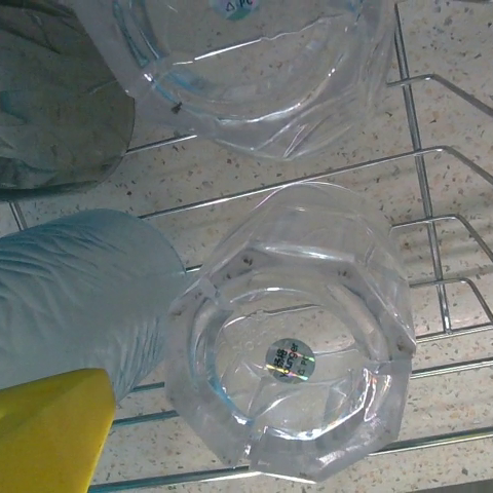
Quick sanity check: is the smoky grey cup at (44, 113) closer than 20 centimetres to the end effector tips?
A: No
B: Yes

B

